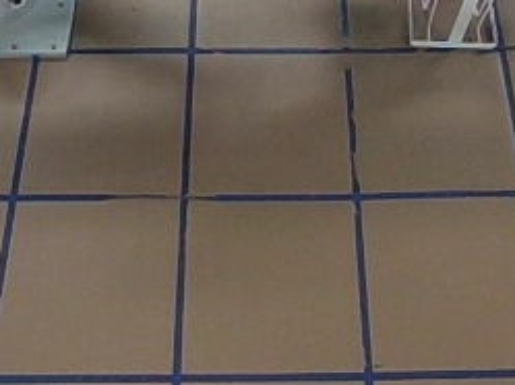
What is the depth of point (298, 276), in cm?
100.6
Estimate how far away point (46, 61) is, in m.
1.179
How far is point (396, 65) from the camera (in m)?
1.164
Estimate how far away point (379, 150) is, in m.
1.093
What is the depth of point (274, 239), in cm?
103.2
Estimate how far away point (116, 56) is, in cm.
118.1
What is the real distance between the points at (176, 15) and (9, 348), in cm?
54.3
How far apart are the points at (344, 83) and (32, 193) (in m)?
0.478
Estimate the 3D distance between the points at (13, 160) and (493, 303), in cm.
68.5
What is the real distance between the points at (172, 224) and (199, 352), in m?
0.174
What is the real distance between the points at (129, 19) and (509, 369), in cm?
74.2
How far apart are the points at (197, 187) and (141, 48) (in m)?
0.250
